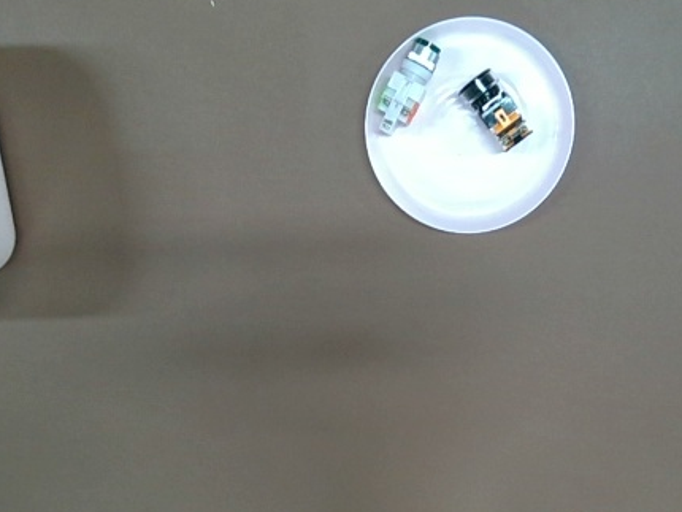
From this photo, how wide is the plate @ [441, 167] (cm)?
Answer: Roughly 18.4 cm.
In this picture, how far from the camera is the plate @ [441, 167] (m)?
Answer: Roughly 0.563 m.
